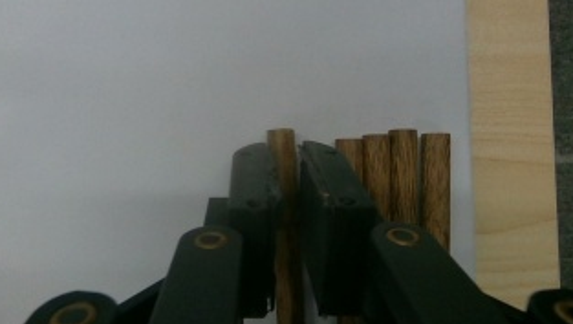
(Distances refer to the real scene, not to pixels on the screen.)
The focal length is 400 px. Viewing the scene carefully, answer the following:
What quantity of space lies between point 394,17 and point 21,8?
0.113 meters

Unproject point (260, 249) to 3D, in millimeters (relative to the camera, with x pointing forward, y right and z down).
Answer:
(74, -5, 16)

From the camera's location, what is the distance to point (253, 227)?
0.072 m

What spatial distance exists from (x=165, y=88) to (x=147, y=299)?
68 millimetres

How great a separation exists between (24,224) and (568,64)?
95.3cm

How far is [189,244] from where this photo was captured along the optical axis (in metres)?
0.066

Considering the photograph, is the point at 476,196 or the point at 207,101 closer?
the point at 207,101

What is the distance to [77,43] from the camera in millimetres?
113

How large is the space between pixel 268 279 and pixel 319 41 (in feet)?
0.234

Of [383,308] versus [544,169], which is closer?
[383,308]

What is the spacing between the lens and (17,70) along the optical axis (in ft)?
0.367

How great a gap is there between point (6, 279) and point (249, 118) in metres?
0.087

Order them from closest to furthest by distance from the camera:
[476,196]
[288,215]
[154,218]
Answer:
[288,215], [154,218], [476,196]

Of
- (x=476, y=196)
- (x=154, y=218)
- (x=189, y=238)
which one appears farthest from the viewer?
(x=476, y=196)

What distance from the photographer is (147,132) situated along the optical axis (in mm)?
114

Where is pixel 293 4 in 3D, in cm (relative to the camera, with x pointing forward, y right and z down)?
(11.6, 0.2, -4.6)

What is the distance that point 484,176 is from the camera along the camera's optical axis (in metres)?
0.136

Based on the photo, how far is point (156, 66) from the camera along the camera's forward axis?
0.114 meters

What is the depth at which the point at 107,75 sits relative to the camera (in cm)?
11.3

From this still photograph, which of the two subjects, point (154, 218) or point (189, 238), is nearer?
point (189, 238)

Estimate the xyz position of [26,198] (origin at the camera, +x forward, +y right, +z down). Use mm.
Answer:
(112, -77, 11)

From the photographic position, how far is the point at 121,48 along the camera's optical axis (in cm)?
11.3
